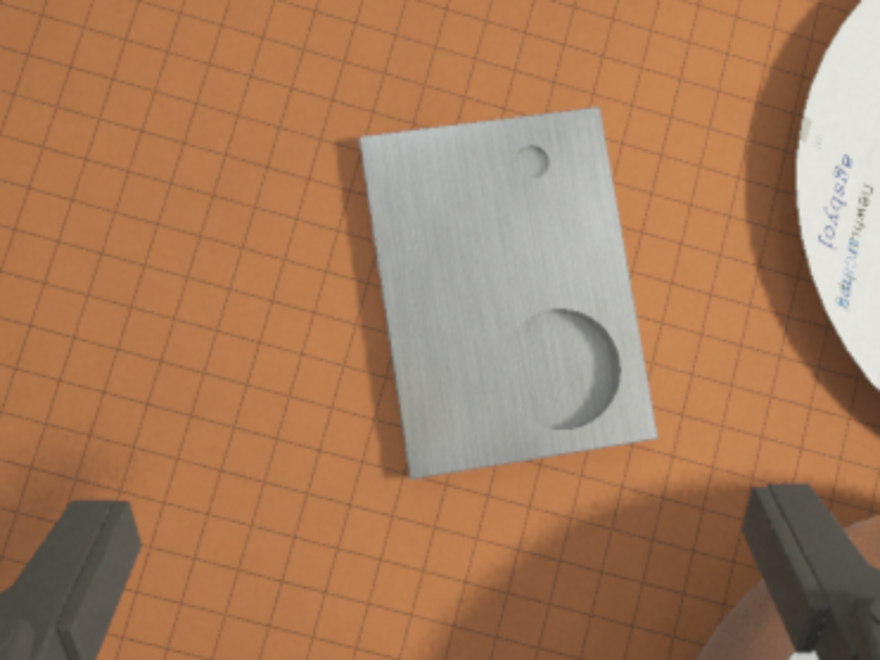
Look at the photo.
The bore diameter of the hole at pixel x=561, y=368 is 39 millimetres.
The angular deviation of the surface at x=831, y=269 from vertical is 65 degrees.
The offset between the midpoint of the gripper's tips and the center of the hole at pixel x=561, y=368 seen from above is 55 millimetres.
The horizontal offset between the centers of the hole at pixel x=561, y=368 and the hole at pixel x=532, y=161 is 69 millimetres.
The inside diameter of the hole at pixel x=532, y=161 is 11 millimetres.
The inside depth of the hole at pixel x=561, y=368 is 9 millimetres.
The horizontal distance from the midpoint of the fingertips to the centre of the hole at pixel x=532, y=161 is 105 millimetres.
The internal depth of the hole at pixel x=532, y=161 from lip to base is 3 millimetres.
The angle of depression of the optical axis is 84 degrees.
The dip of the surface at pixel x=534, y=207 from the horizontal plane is 0 degrees.
